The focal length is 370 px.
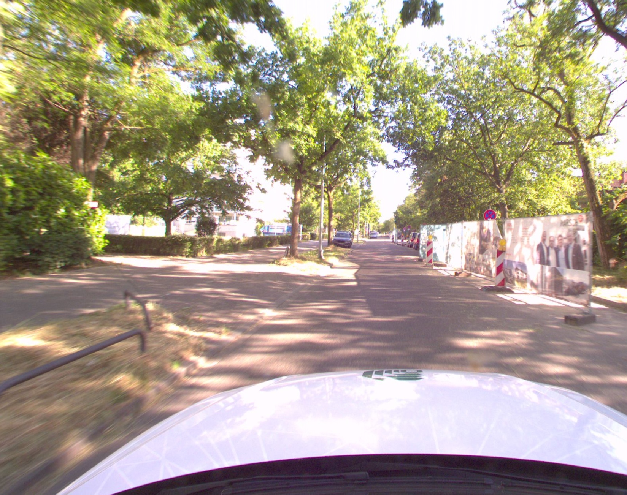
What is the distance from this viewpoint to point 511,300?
26.0ft

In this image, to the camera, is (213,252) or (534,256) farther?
(213,252)

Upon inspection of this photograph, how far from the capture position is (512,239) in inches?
342

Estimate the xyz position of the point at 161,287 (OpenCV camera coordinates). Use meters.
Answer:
(-3.41, 0.90, 9.65)

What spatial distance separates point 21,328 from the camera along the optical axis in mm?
5313

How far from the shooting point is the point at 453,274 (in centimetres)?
1322

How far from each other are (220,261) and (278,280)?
6209 mm

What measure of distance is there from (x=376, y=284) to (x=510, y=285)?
4.15 meters

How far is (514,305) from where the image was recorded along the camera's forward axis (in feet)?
23.8

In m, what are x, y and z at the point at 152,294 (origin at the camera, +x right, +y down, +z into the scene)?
(-3.22, 0.96, 8.65)

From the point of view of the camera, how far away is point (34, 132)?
13254 millimetres

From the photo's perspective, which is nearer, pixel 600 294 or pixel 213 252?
pixel 600 294

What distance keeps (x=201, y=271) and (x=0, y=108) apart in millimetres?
9103

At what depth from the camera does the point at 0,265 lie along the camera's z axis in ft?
32.2

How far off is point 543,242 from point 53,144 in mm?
15094

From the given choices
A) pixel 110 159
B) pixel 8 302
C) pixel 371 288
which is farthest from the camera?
pixel 110 159

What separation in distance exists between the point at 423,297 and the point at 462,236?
5.39 m

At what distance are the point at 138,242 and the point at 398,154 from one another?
50.6 ft

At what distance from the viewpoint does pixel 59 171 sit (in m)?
12.0

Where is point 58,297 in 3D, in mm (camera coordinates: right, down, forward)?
(-4695, 912, 8263)

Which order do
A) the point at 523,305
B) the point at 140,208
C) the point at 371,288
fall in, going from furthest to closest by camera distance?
1. the point at 140,208
2. the point at 371,288
3. the point at 523,305

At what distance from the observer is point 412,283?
10.7 meters

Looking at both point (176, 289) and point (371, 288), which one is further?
point (371, 288)
